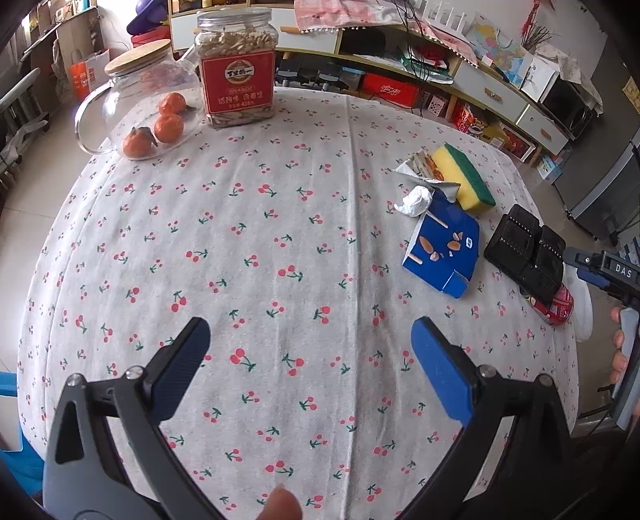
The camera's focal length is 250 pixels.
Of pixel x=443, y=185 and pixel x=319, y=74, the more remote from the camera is pixel x=319, y=74.
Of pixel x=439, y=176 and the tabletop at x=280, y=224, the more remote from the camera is pixel x=439, y=176.
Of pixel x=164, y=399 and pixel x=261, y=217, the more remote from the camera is pixel x=261, y=217.
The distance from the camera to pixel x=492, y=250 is 0.220 m.
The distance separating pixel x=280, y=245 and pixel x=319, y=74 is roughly 0.976 m.
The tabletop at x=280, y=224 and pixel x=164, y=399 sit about 0.167 m from each other.
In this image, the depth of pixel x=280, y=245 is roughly 0.200 m.
